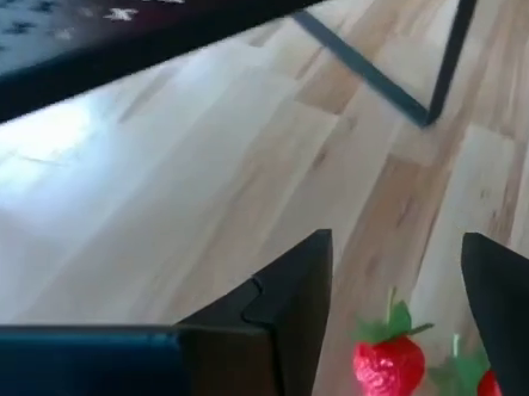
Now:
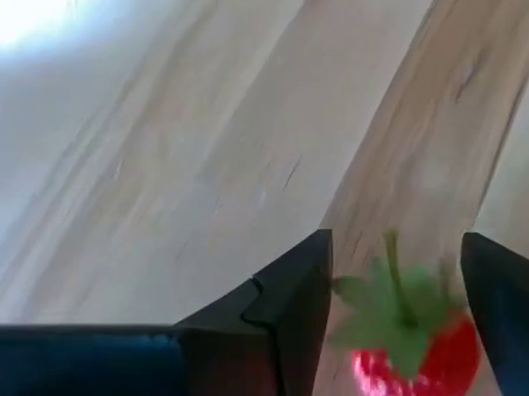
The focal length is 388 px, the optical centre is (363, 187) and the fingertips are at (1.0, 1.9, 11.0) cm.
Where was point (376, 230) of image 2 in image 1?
[355, 298]
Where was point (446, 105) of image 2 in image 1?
[392, 228]
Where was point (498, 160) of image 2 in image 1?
[423, 260]
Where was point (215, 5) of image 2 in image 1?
[256, 173]
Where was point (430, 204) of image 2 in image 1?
[385, 285]
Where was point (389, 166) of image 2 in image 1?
[361, 262]
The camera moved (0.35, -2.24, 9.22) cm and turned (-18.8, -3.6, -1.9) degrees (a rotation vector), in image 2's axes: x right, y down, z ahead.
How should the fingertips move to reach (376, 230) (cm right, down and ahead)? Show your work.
In image 1: (355, 298)
Lens distortion: small
Corrected for the turn = (355, 298) rotated by (18.8, 3.6, 1.9) degrees = (378, 168)
Shift in y = 168 - 230 = -62 px
Pixels from centre = 168 - 187 = -19 px
Depth = (focal length × move down - pixels from centre × move ahead) / shift = (388 × (-2.24) - (-19) × 9.22) / (-62) = (-869.12 - (-175.18)) / (-62) = -693.94 / (-62) = 11.2 cm
Right of the camera = (x - centre x) × depth / focal length = (376 - 363) × 11.2 / 388 = 0.4 cm
Down from the camera = (y - centre y) × depth / focal length = (230 - 187) × 11.2 / 388 = 1.2 cm
From the fingertips = (right, down, depth) - fingertips = (0.4, 1.2, 11.2) - (1.0, 1.9, 11.0) = (-0.6, -0.7, 0.2) cm
Is that point where the fingertips would close? yes
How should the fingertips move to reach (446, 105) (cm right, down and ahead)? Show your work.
In image 1: (392, 228)
Lens distortion: small
Corrected for the turn = (392, 228) rotated by (18.8, 3.6, 1.9) degrees = (418, 100)
Shift in x = 418 - 446 = -28 px
Pixels from centre = 418 - 363 = 55 px
Depth = (focal length × move right - pixels from centre × move ahead) / shift = (388 × 0.35 - 55 × 9.22) / (-28) = (135.8 - 507.1) / (-28) = -371.3 / (-28) = 13.3 cm
Right of the camera = (x - centre x) × depth / focal length = (446 - 363) × 13.3 / 388 = 2.8 cm
Down from the camera = (y - centre y) × depth / focal length = (105 - 187) × 13.3 / 388 = -2.8 cm
From the fingertips = (right, down, depth) - fingertips = (2.8, -2.8, 13.3) - (1.0, 1.9, 11.0) = (1.8, -4.7, 2.3) cm
Is that point where the fingertips would close? no
